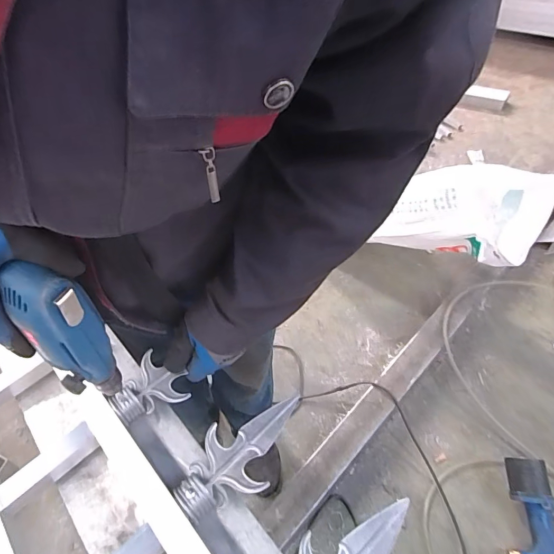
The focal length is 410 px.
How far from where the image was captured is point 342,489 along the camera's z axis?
3.472 feet

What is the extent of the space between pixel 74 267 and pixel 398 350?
1132mm

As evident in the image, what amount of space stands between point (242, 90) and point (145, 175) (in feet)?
0.217

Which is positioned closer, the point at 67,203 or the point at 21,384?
the point at 67,203

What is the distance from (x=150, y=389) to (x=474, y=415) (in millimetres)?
1003

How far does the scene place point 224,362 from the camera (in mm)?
481

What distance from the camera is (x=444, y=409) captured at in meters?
1.204

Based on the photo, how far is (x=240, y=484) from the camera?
422 mm

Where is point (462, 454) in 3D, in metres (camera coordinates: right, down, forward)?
(0.463, 0.451, 1.126)

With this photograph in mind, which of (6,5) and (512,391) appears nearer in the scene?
(6,5)

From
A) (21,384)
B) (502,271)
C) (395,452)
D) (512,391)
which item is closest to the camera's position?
(21,384)

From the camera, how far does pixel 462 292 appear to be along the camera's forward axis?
4.313 ft

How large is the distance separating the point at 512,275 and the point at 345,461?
88.9 centimetres

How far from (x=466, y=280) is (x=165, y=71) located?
4.517 ft

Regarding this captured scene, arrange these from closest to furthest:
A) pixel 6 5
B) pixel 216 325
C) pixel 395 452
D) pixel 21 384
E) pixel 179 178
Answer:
pixel 6 5 < pixel 179 178 < pixel 216 325 < pixel 21 384 < pixel 395 452

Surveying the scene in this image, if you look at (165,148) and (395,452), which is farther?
(395,452)

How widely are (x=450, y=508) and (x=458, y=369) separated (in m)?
0.356

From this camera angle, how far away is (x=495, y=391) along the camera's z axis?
121.6 cm

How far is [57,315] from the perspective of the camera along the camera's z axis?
0.292 m

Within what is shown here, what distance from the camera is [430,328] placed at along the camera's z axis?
1273mm

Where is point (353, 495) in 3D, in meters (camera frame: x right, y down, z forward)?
(0.181, 0.537, 1.058)

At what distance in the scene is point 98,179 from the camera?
19.3 cm

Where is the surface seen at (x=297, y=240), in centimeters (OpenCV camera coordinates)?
(1.7, -3.5, 39.0)
